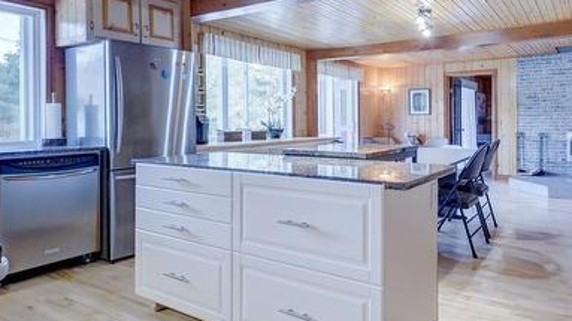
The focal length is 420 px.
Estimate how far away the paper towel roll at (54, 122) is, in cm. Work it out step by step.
Edges: (53, 102), (53, 138)
Actual size ≈ 31.2 cm
Size in the image = 138 - 102 = 36 px
Distance from the camera = focal length × actual size / size in the image = 420 × 31.2 / 36 = 364.0 cm
